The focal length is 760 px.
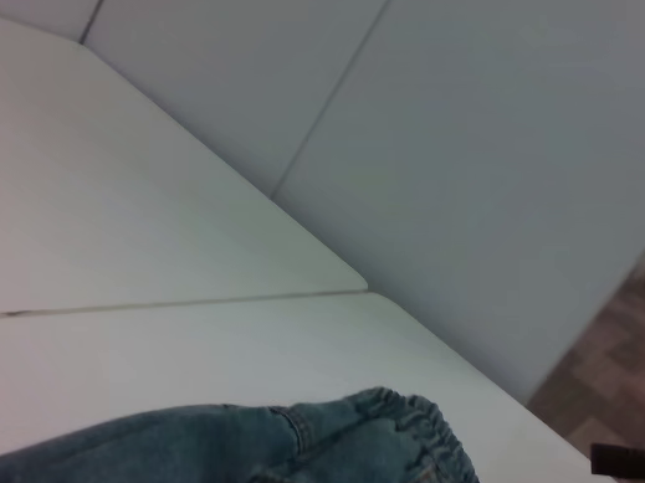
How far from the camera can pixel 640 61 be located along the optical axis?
746 millimetres

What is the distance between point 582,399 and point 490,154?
293.0 centimetres

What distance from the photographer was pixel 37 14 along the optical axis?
101.3cm

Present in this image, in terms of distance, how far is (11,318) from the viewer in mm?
430

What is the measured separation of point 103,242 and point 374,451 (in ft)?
0.946

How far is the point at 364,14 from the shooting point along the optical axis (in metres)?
0.884

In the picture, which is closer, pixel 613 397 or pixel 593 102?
pixel 593 102

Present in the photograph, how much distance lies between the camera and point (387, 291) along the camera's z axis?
86.9cm

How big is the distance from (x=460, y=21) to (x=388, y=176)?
0.604ft

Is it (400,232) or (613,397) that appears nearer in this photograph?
(400,232)

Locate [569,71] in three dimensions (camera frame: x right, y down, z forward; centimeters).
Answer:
(24.8, -17.2, 77.7)

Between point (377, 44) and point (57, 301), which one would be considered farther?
point (377, 44)

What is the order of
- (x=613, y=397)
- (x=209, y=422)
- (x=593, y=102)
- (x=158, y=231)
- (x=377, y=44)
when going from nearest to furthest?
(x=209, y=422)
(x=158, y=231)
(x=593, y=102)
(x=377, y=44)
(x=613, y=397)

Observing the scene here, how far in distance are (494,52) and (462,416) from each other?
38.7 cm

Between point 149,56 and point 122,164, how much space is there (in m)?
0.337

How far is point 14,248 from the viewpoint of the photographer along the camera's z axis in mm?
496

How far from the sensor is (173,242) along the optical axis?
651 mm

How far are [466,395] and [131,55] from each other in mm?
661

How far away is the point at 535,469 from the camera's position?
25.63 inches

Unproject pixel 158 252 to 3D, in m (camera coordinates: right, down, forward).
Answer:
(-0.134, 0.009, 0.617)

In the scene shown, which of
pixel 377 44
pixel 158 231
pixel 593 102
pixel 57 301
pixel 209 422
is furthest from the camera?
pixel 377 44

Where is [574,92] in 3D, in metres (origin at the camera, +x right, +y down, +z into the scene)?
(0.253, -0.150, 0.774)

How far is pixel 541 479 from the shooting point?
639 mm
